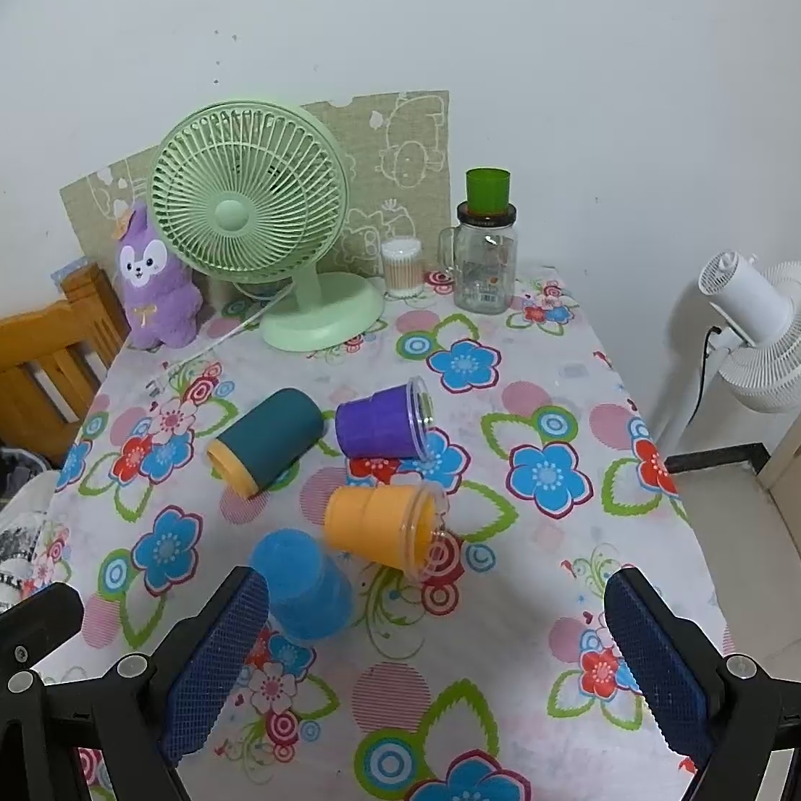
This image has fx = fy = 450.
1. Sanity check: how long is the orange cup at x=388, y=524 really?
It's about 91 millimeters long.
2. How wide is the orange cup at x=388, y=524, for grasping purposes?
60 millimeters wide.
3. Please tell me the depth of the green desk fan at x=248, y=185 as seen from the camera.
Looks like 330 millimeters.
